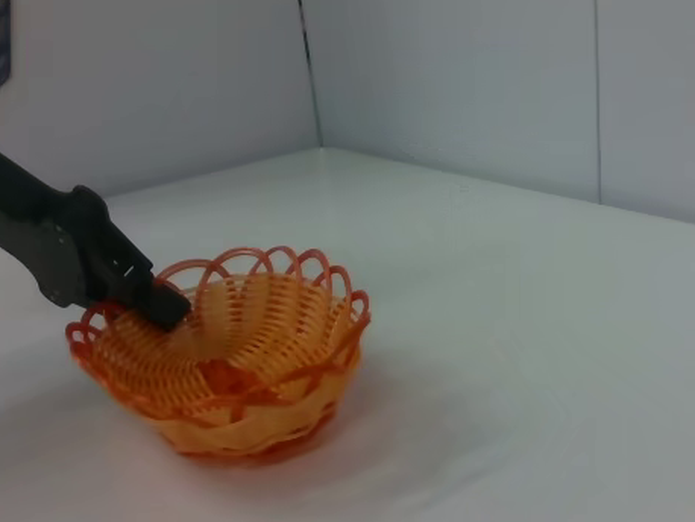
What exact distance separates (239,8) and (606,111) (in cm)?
42.1

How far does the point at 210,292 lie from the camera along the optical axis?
464mm

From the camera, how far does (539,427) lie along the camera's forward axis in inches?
14.83

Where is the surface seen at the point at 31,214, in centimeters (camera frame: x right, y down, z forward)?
(-14.1, -2.0, 42.5)

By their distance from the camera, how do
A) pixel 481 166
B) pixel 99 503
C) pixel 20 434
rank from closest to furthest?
1. pixel 99 503
2. pixel 20 434
3. pixel 481 166

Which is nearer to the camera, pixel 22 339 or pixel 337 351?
pixel 337 351

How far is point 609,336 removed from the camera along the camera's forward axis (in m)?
0.450

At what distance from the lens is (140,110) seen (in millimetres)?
886

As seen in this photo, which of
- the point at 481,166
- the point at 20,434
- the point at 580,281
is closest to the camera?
the point at 20,434

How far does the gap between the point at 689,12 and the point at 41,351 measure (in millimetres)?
435

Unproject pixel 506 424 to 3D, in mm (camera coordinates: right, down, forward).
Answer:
(67, 69, 382)

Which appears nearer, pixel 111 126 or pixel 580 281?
pixel 580 281

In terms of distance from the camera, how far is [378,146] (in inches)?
35.89

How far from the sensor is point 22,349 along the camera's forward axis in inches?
21.27

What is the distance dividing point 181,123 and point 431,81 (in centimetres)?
25.7

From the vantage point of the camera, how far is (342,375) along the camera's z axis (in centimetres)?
37.8

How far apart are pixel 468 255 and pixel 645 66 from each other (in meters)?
0.173

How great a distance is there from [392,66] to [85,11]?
0.274m

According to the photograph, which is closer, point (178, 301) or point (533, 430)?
point (533, 430)

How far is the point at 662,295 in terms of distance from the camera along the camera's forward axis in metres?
0.488

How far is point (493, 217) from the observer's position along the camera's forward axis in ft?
2.192

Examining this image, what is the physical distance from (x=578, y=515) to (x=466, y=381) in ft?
0.382

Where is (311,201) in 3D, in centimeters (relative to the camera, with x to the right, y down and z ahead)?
(-3.0, -5.0, 77.9)
